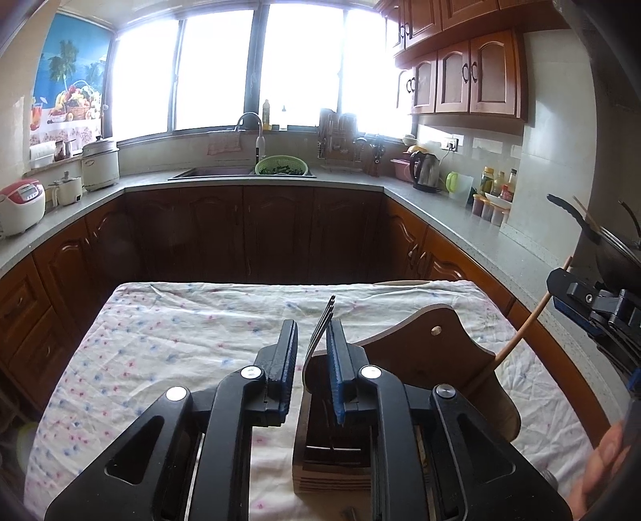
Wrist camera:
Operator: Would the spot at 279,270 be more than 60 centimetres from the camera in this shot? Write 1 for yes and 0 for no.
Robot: 1
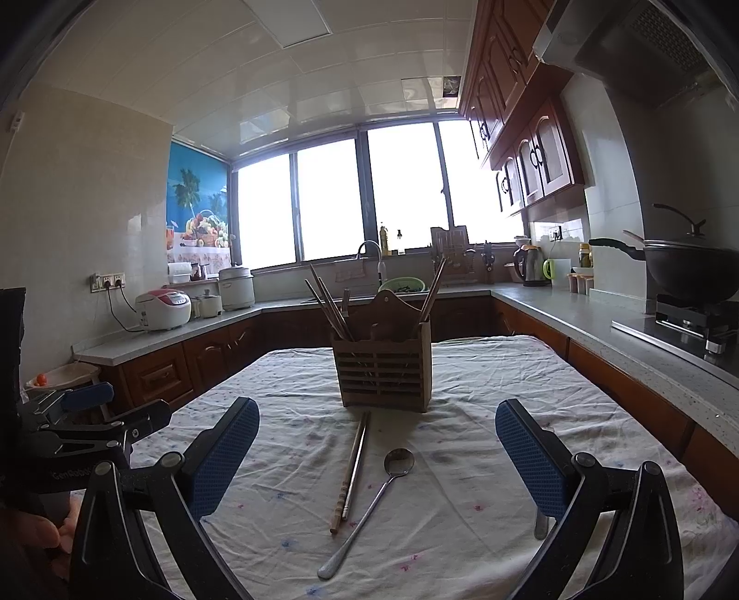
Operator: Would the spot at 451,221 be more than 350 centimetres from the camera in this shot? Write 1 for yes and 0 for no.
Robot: 0
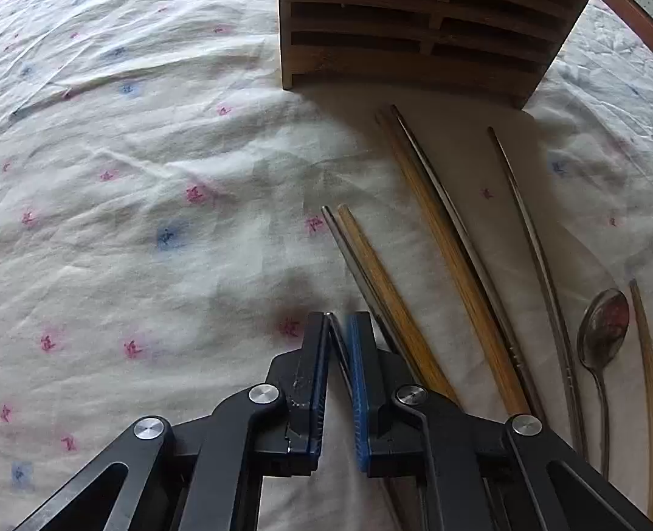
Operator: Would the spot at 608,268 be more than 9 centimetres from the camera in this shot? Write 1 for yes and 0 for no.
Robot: 1
